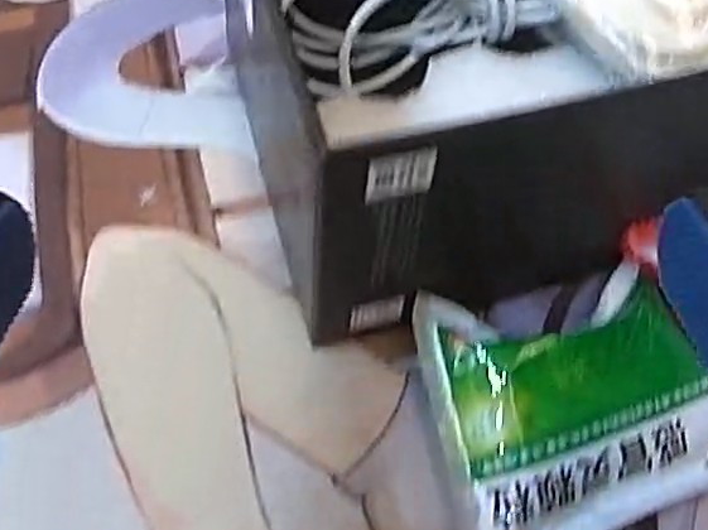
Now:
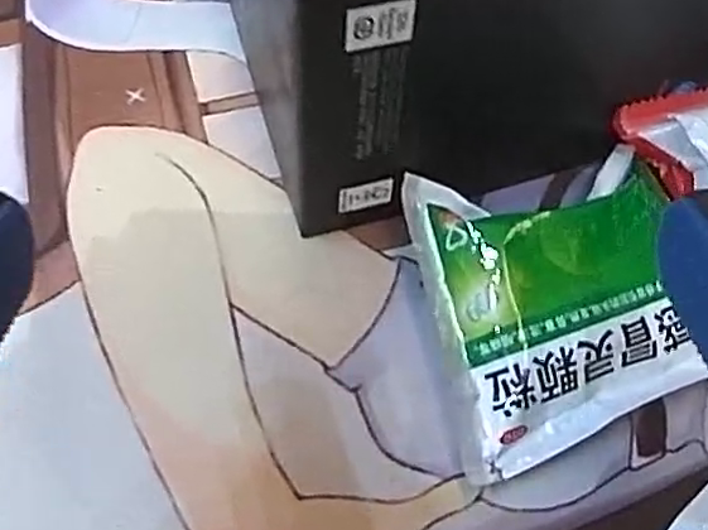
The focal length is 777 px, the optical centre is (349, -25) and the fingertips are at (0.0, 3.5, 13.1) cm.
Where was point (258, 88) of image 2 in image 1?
[270, 192]
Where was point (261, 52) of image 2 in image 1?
[274, 154]
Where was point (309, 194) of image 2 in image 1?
[322, 308]
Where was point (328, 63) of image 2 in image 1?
[346, 193]
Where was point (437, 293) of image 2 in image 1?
[443, 410]
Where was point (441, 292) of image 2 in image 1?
[447, 409]
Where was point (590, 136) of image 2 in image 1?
[597, 254]
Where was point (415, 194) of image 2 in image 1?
[426, 315]
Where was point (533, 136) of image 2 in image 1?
[542, 256]
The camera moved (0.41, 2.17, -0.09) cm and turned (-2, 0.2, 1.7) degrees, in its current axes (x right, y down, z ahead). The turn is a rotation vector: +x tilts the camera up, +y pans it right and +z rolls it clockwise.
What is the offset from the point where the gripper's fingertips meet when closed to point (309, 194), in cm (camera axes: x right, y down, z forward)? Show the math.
In image 1: (322, 308)
Lens distortion: too large to triangulate
Depth by eye ≈ 16.4 cm
Right of the camera ≈ -0.9 cm
Down from the camera ≈ 4.8 cm
Offset = (right, down, depth) - fingertips = (-0.9, 4.8, 16.4) - (0.0, 3.5, 13.1) = (-0.9, 1.3, 3.3) cm
Would the fingertips close on that exact spot? no
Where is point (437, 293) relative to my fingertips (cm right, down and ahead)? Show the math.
In image 1: (443, 410)
Lens distortion: too large to triangulate
Depth by eye ≈ 15.5 cm
Right of the camera ≈ 1.9 cm
Down from the camera ≈ 6.8 cm
Offset = (right, down, depth) - fingertips = (1.9, 6.8, 15.5) - (0.0, 3.5, 13.1) = (1.9, 3.3, 2.4) cm
Would the fingertips close on that exact spot? no
